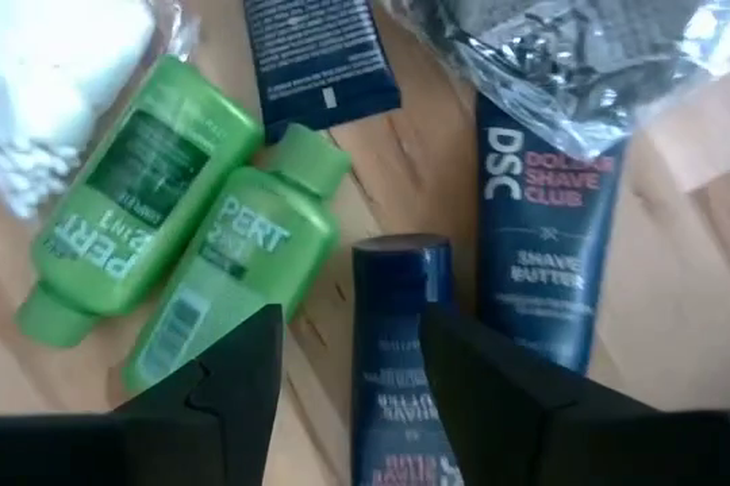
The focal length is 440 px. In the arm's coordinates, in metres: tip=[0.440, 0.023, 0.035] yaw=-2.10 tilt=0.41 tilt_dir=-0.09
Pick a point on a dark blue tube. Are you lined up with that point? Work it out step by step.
Dark blue tube: at (400, 358)
Going straight down, the gripper lands at: (365, 306)
Gap right in the picture ≈ 0.010 m
Gap up in the picture ≈ -0.016 m
Picture right, in the arm's axes = (cos(yaw), sin(yaw)) = (cos(-2.10), sin(-2.10)) = (-0.505, -0.863)
Picture up, in the arm's axes = (-sin(yaw), cos(yaw)) = (0.863, -0.505)
Move = gap right * picture right + gap up * picture up = 0.010 * (-0.505, -0.863) + (-0.016) * (0.863, -0.505) = (-0.019, -0.001) m
Goal = tip + move = (0.440, 0.023) + (-0.019, -0.001) = (0.421, 0.022) m
Distance to move = sqrt((-0.019)^2 + (-0.001)^2) = 0.019 m
Lined up (within 0.02 m)? 0.019 < 0.02, so yes
